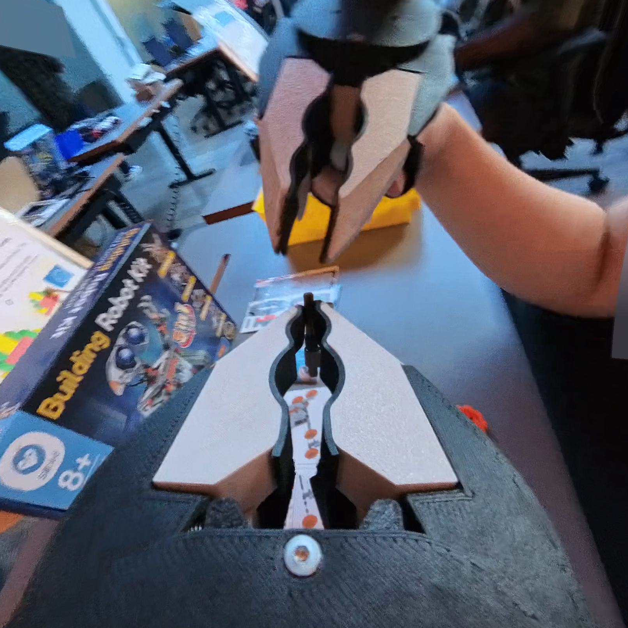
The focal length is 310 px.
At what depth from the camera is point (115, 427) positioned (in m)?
0.316

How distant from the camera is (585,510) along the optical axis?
0.250 m

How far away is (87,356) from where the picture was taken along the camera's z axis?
11.93 inches

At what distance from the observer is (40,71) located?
12.358 ft

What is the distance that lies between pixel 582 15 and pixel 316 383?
44.11 inches

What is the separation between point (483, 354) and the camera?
14.98 inches

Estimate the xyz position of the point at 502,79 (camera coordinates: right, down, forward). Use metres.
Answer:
(0.519, -0.639, 0.930)

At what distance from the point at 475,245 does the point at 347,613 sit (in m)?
0.335

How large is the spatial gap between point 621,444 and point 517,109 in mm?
1042

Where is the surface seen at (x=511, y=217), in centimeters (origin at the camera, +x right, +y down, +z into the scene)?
(17.7, -8.4, 29.3)

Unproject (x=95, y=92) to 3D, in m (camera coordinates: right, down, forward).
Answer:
(-3.357, -3.333, 5.058)

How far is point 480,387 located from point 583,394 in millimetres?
89

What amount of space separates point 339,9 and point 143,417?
38.6 cm

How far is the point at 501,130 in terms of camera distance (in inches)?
39.49

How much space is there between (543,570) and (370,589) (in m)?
0.030

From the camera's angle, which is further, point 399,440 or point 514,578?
point 399,440

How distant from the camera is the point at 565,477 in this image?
0.278 m

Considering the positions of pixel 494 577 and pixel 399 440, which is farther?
pixel 399 440

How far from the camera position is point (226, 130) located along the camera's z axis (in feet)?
13.802

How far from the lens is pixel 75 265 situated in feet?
1.458
